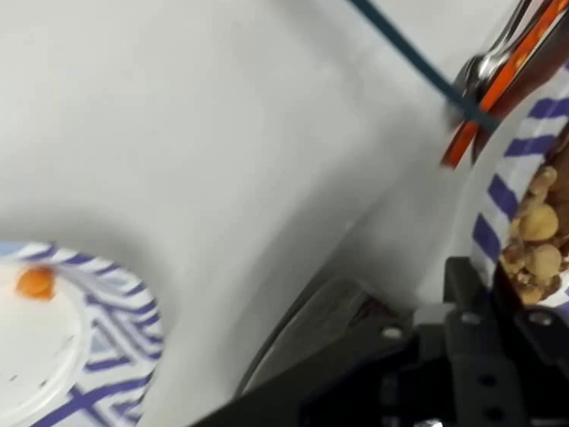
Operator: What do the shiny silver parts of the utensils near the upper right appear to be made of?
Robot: Metal, probably stainless steel.
Operator: The counter at x=143, y=113 is how far from the camera (m)? Use a full sentence.
Robot: From the viewpoint of this photo, the counter at x=143, y=113 is 0.29 m away.
Operator: What's the 3D distance the point at x=505, y=146 to the counter at x=143, y=113 (m)? Use a full sentence.
Robot: Going straight from the point at x=505, y=146 to the counter at x=143, y=113 covers 0.19 m.
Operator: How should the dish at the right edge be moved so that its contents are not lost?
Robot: Keep it level and move slowly.
Operator: How far is the point at x=207, y=86 from where the picture was taken (m)? Use a full sentence.
Robot: Relative to the camera, the point at x=207, y=86 sits at a depth of 0.30 m.
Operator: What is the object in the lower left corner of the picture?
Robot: It is a white plate with a blue patterned rim.
